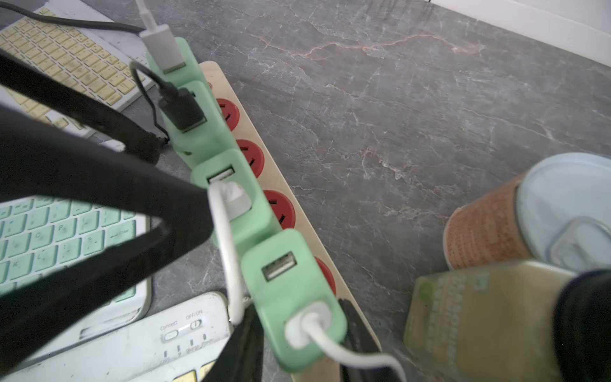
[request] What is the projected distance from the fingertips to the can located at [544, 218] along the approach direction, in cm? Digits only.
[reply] 1.9
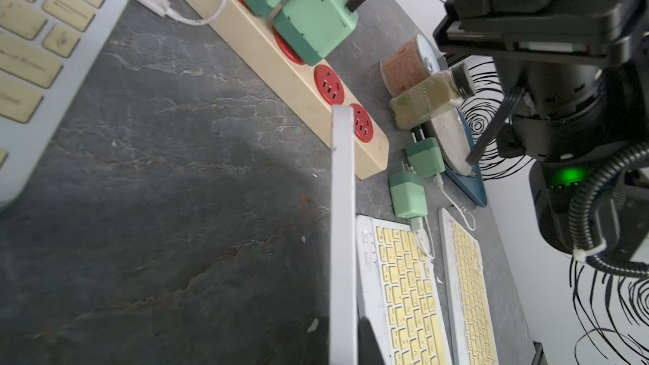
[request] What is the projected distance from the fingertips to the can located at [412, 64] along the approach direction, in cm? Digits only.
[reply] 35.1
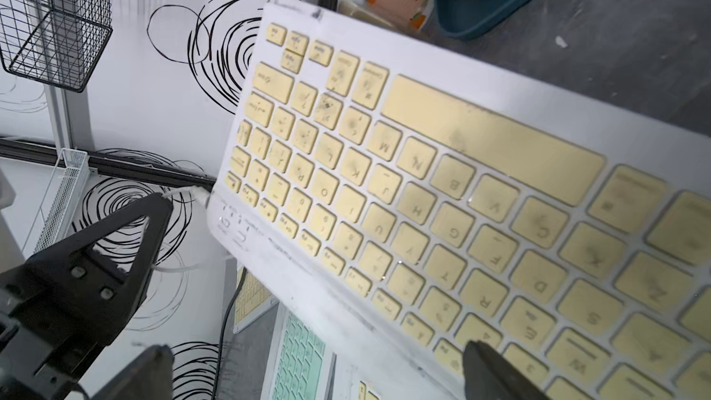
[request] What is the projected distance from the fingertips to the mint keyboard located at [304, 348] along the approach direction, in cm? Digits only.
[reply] 17.4
